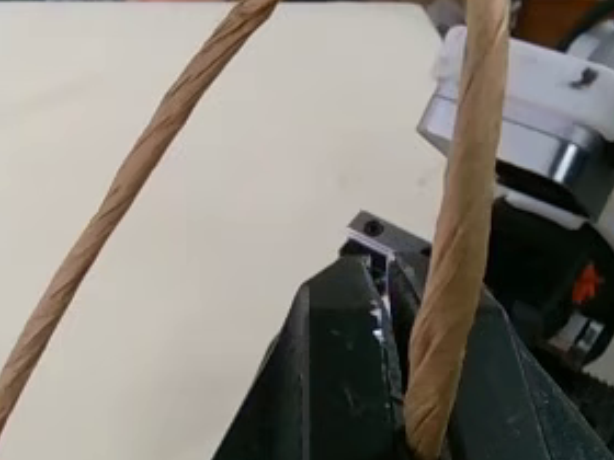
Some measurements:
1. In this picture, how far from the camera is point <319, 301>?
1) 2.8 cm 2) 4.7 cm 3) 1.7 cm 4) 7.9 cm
4)
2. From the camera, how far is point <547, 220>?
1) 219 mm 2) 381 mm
1)
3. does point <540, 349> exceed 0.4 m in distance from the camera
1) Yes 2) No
2)
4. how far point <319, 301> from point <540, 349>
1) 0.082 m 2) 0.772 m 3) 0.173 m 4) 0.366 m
3)
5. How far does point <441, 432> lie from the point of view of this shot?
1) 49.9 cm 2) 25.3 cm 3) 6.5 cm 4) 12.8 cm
3)
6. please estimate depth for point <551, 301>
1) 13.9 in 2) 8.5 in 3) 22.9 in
2)
